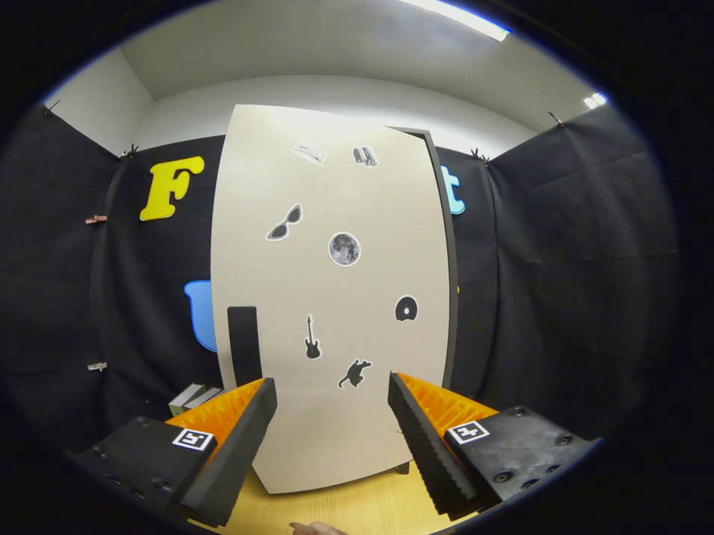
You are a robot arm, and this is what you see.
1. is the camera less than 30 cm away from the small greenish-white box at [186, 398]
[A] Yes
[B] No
[B] No
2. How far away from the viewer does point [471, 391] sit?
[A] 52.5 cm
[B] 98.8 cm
[B] 98.8 cm
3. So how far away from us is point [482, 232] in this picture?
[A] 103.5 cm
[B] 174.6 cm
[A] 103.5 cm
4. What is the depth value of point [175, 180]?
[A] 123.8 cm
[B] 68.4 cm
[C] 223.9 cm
[B] 68.4 cm
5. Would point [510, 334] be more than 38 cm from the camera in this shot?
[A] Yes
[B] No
[A] Yes
